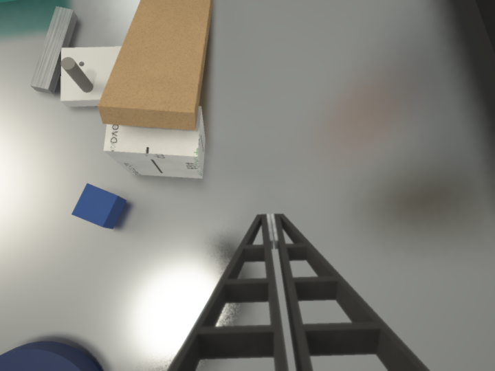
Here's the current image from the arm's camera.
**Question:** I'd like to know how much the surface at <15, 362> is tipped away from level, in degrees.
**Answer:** 0

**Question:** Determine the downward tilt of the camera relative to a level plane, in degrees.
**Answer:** 79

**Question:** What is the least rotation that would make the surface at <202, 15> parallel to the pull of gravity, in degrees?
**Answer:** 62

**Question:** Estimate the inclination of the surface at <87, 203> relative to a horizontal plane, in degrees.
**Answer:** 0

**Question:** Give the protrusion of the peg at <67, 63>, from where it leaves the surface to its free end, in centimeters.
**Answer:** 4

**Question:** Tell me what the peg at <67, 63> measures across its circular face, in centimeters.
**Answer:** 1

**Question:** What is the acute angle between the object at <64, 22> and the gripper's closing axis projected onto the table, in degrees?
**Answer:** 78

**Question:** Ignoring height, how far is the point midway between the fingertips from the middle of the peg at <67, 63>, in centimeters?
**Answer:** 19

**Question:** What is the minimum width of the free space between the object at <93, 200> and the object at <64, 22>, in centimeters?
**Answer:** 10

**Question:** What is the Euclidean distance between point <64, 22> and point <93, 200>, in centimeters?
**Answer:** 18

